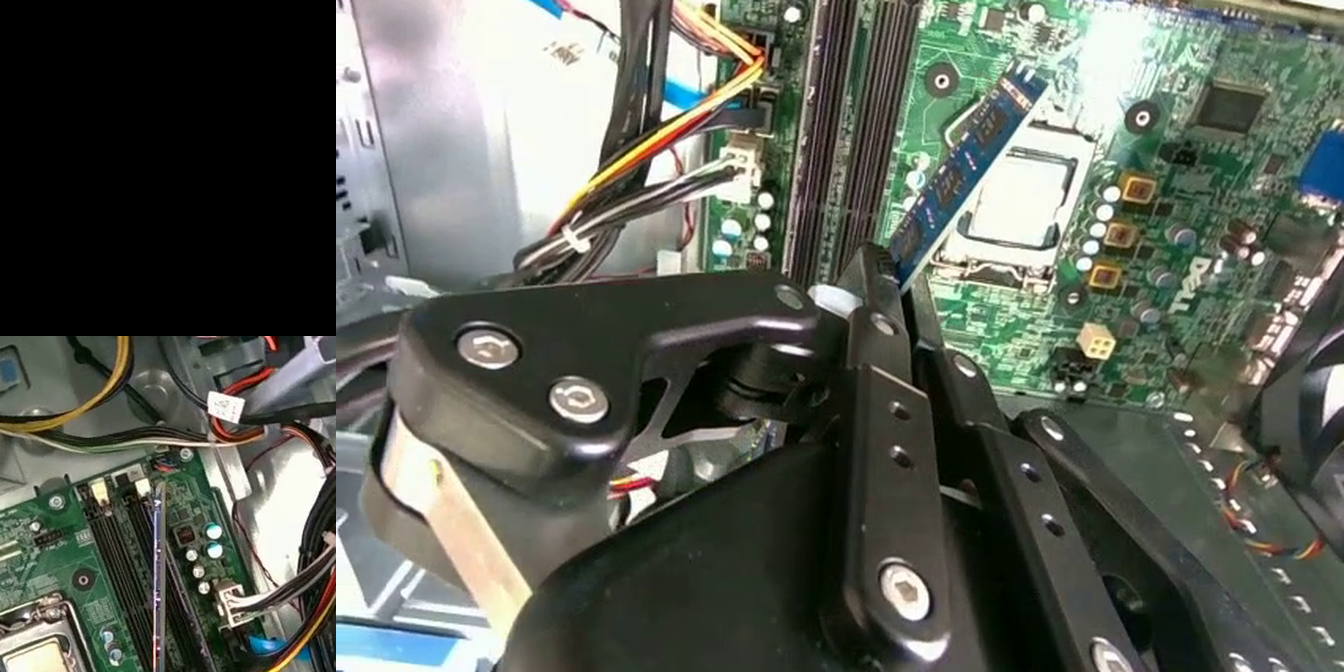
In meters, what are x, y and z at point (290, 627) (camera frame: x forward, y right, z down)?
(0.277, 0.068, 0.069)

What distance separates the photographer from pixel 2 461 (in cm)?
21.8

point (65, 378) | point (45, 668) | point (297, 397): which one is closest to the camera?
point (297, 397)

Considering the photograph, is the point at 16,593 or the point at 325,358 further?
the point at 16,593

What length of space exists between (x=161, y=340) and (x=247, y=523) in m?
0.112

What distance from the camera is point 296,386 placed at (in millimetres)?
154

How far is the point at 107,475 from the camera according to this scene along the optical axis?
255 mm

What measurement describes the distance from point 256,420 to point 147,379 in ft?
0.303

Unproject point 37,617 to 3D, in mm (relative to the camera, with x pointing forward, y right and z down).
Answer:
(248, -68, 59)

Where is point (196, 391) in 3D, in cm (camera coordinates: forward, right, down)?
(26.7, 1.5, -6.1)

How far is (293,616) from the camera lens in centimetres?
27.8

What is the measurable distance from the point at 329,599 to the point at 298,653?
3.3 centimetres

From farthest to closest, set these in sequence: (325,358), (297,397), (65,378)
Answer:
1. (65,378)
2. (297,397)
3. (325,358)

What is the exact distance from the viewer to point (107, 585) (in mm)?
255

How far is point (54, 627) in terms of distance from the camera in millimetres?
247

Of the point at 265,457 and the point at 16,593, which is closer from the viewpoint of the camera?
the point at 16,593

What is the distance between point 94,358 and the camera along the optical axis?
0.867ft

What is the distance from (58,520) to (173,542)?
6.1 cm

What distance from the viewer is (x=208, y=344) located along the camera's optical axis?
0.268 m

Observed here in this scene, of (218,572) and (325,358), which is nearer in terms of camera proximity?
(325,358)

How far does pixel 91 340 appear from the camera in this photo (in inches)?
10.50

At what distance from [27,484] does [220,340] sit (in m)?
0.132
